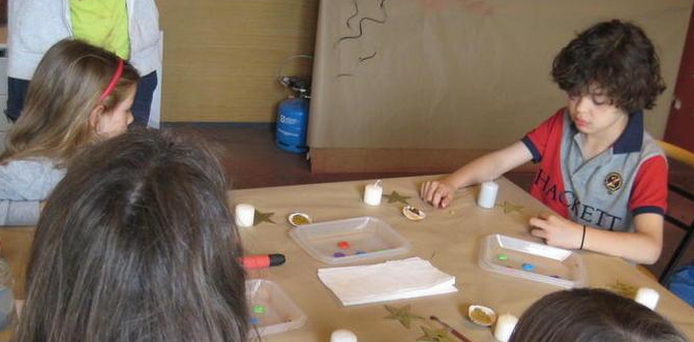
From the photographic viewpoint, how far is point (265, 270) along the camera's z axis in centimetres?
131

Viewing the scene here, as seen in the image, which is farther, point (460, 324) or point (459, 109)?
point (459, 109)

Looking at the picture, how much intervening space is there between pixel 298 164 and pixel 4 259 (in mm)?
2558

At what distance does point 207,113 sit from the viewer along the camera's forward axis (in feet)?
13.6

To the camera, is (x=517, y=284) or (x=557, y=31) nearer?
(x=517, y=284)

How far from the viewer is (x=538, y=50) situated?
384 centimetres

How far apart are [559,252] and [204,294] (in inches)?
40.7

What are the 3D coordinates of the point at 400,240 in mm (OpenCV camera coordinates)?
(119, 153, 1499)

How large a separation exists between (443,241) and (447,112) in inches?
92.1

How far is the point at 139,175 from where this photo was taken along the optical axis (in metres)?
0.73

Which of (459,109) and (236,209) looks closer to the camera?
(236,209)

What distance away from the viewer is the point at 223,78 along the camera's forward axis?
4.09m

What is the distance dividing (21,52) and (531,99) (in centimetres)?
274

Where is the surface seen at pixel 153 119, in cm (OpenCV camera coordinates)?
(-83, -22, 294)

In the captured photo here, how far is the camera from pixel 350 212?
5.30 feet

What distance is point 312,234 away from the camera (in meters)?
1.50

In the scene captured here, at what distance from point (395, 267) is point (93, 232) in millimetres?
782

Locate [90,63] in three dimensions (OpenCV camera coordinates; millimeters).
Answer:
(-586, -246, 1560)

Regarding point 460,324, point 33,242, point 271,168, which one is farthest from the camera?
point 271,168

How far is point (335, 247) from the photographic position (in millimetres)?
1464

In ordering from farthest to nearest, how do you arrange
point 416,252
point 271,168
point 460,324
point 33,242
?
point 271,168 > point 416,252 > point 460,324 > point 33,242

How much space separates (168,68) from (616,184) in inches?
112

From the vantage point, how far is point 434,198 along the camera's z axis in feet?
5.67
